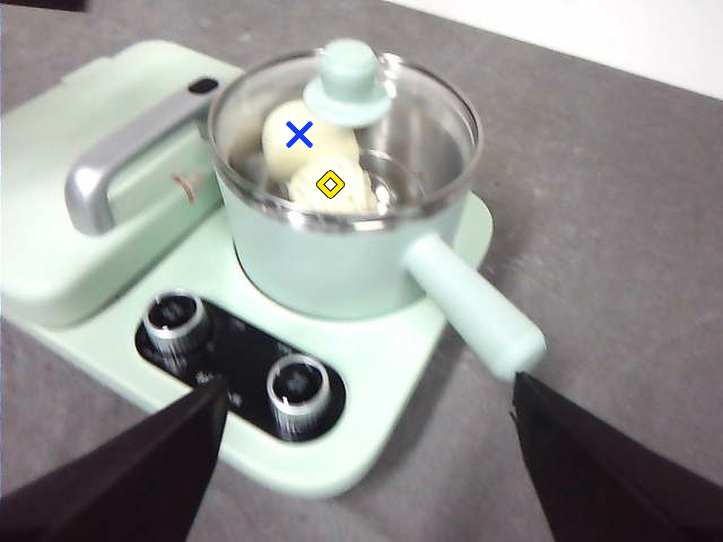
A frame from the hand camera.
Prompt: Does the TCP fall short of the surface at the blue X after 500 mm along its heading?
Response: Nope

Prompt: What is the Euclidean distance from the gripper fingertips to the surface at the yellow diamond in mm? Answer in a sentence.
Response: The fingertips are 193 mm from the surface at the yellow diamond.

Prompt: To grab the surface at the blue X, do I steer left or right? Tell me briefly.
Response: Hmm, left.

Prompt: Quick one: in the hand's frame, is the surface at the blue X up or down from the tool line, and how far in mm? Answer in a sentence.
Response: Nudge it 35 mm up.

